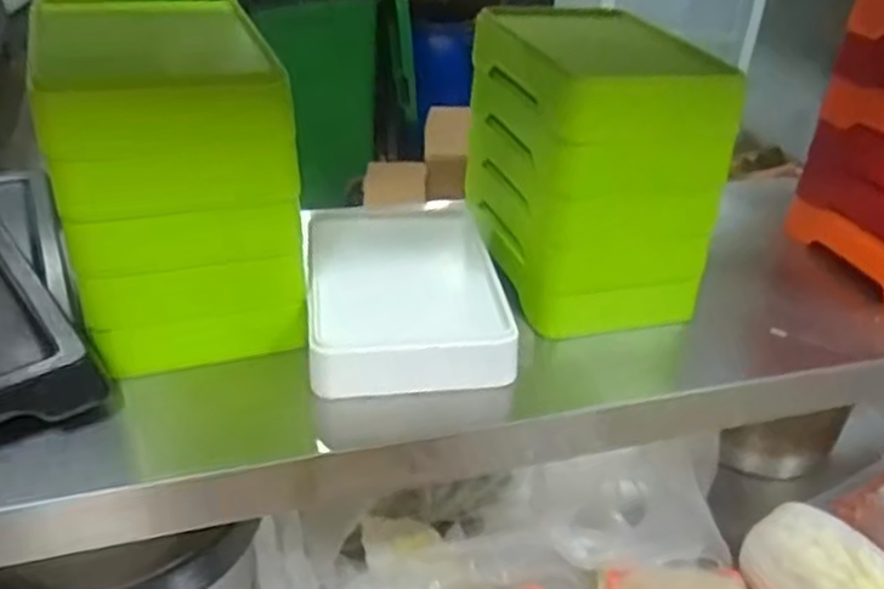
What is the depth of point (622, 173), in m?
0.482
